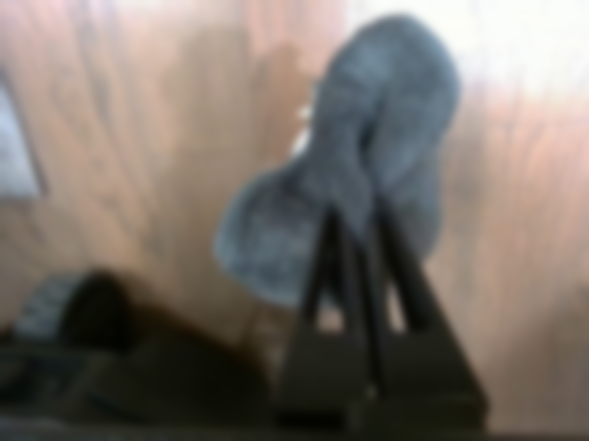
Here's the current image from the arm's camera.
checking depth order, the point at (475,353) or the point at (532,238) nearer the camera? point at (532,238)
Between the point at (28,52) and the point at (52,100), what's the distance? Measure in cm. 5.2
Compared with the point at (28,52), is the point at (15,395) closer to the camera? yes
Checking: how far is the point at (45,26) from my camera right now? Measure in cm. 43.4
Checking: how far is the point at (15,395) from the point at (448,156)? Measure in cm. 48.4
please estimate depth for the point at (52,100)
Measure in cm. 46.6
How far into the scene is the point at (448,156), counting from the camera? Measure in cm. 44.4
